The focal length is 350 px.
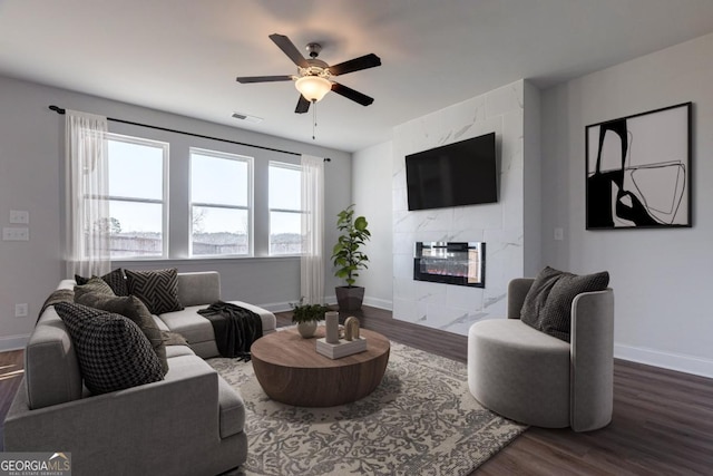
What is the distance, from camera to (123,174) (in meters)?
4.38

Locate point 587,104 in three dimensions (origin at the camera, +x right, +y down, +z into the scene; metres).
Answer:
(2.40, -1.39, 3.60)

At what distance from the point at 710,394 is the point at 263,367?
3.25 metres

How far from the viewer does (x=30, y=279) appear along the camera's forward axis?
12.3 ft

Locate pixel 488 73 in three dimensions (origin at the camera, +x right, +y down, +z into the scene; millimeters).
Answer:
(1340, -1673, 3510)

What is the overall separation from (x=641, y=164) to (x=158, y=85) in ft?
16.3

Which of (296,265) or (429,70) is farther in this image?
(296,265)

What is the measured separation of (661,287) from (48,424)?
4.32m

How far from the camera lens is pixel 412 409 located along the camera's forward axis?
2.30 metres

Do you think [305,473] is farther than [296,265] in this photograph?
No

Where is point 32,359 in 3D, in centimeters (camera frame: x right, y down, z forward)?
(-119, 45, 127)

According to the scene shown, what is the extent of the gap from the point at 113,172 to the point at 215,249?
1582 mm

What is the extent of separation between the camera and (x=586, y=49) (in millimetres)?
3090

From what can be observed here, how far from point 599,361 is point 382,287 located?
4.08m

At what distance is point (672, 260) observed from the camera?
3.08 m

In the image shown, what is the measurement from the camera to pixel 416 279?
191 inches

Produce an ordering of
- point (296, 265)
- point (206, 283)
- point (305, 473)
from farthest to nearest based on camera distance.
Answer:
point (296, 265) > point (206, 283) > point (305, 473)

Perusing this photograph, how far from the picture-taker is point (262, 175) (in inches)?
217

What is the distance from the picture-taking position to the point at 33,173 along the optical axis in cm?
377

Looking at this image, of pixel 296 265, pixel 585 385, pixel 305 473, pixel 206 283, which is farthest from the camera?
pixel 296 265

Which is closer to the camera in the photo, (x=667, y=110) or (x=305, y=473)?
(x=305, y=473)

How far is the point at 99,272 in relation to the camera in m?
4.04

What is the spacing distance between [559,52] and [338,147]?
388 centimetres
